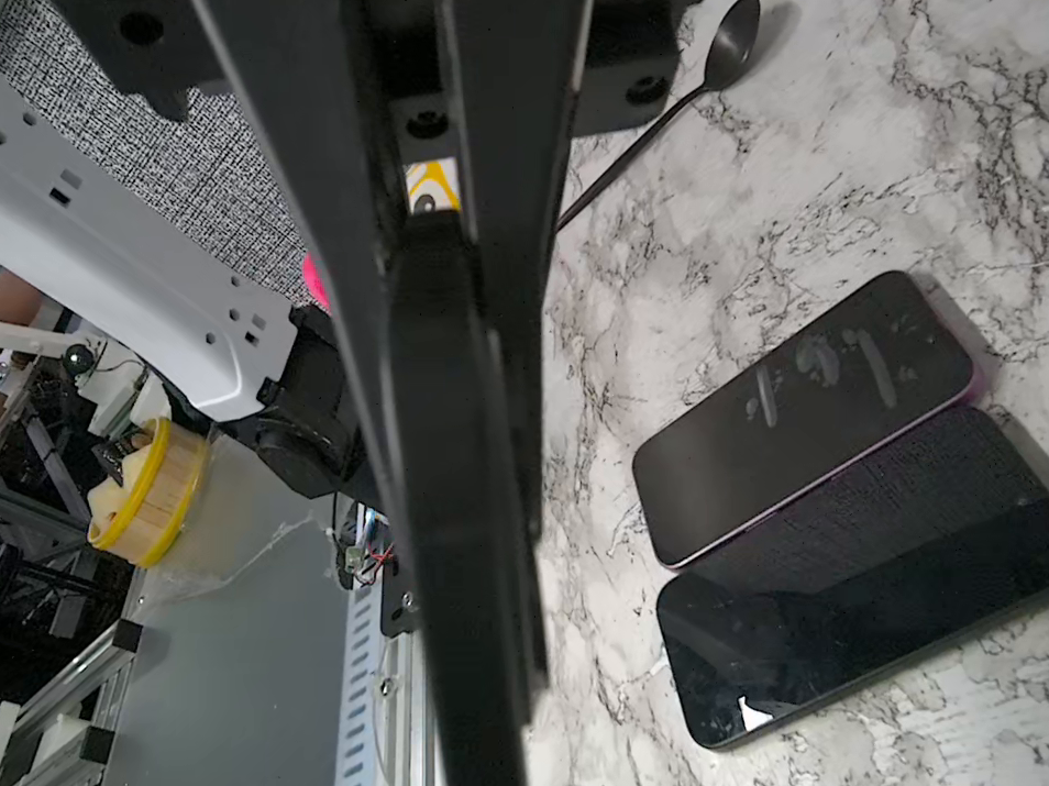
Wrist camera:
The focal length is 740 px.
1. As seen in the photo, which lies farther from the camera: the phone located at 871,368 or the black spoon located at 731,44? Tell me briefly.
The black spoon is farther.
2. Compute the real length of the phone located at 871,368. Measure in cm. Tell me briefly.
It's 14.3 centimetres long.
